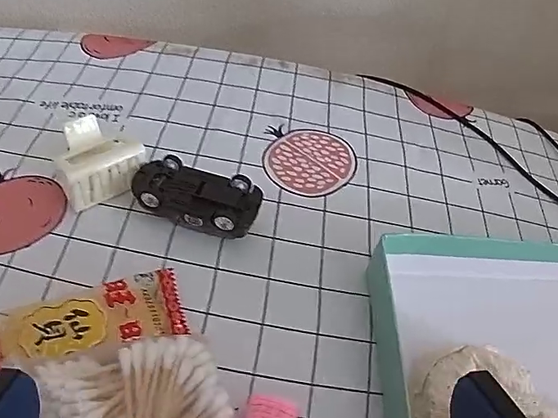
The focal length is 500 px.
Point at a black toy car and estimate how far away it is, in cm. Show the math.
Pixel: (200, 199)
Edges: (131, 177), (257, 214)
Apparent size = sqrt((257 - 131)^2 + (214 - 177)^2) = 131 px
Physical size ≈ 7.6 cm
Depth = focal length * physical size / apparent size = 500 * 7.6 / 131 = 29.0 cm
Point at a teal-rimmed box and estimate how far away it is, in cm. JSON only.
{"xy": [388, 366], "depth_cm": 23.2}
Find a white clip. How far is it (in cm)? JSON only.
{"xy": [93, 166], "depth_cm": 27.9}
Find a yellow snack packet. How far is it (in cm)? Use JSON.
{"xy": [81, 321], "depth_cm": 22.0}
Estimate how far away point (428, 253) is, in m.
0.28
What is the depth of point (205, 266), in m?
0.28
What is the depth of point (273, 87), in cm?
39.5
